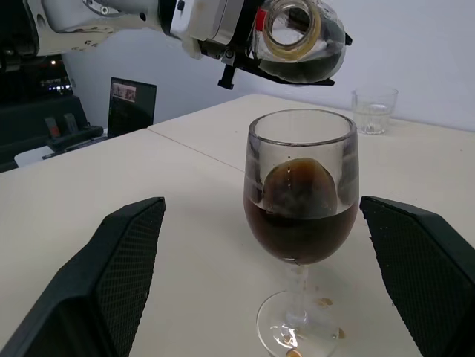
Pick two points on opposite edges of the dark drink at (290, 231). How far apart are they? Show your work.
Actual span ≈ 6.0 cm
Edge pixels: (250, 230), (348, 233)
Span in pixels = √((348 - 250)² + (233 - 230)²) = 98 px
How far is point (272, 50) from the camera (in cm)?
17.7
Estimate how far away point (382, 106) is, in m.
0.554
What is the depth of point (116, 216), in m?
0.077
